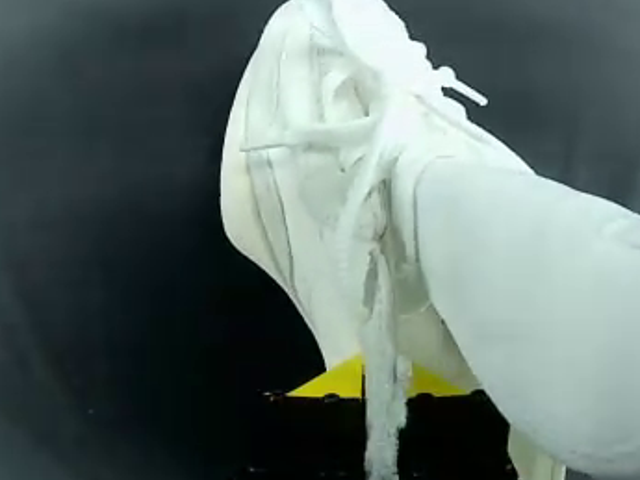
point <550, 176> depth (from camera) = 8.3 inches
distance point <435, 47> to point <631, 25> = 8.9 inches
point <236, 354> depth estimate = 7.7 inches
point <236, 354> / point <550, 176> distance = 8.3 inches
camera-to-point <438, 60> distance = 8.7 inches
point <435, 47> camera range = 8.7 inches
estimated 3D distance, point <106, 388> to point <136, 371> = 1.0 inches
